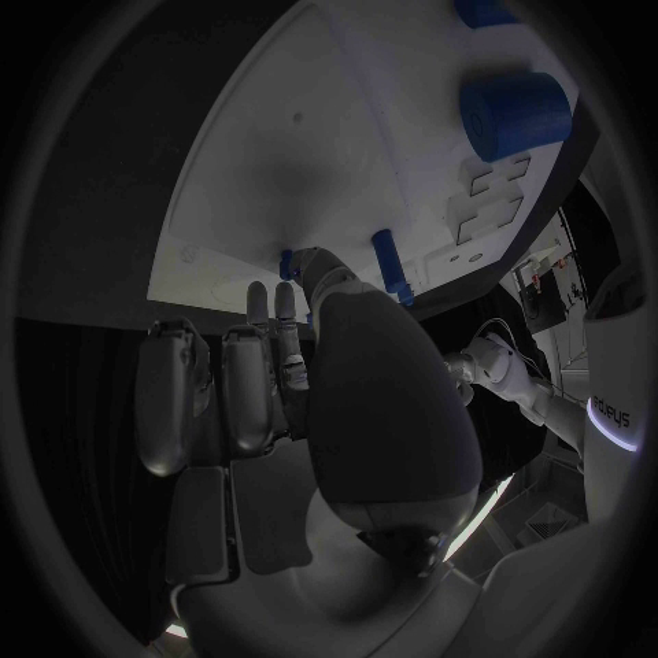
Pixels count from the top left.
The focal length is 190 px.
Looking at this photo, what's the depth of point (221, 225)? (Unit: cm) Reply in plain English.

Approximately 8.6 cm.

Figure out whether point (300, 144) or point (407, 191) is nearer the camera. Reply in plain English.

point (300, 144)

How far away does point (464, 152) sit from the point where this was shot? (Unit: cm) Reply in plain English.

Estimated at 7.9 cm.

How far is point (230, 183) from me, looking through this camera? (Unit: cm) Reply in plain English.

Its depth is about 6.7 cm.

What's the depth to point (340, 235)? (Unit: cm) Reply in plain English.

12.4 cm.

